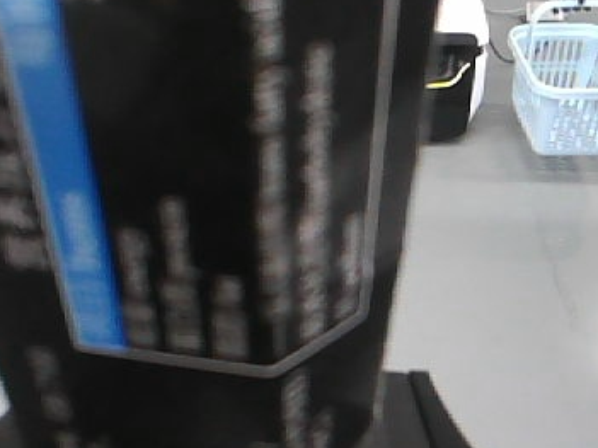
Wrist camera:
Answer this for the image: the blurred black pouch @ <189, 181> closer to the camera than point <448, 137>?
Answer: yep
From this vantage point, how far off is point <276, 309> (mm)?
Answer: Looks like 63 millimetres.
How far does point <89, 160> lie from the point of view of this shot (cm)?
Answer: About 5.5 centimetres.
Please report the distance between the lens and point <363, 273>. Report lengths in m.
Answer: 0.067 metres.
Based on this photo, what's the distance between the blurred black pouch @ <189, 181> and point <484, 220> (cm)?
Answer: The distance is about 181.8 centimetres.
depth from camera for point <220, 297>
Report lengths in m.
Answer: Estimated at 0.061 metres.
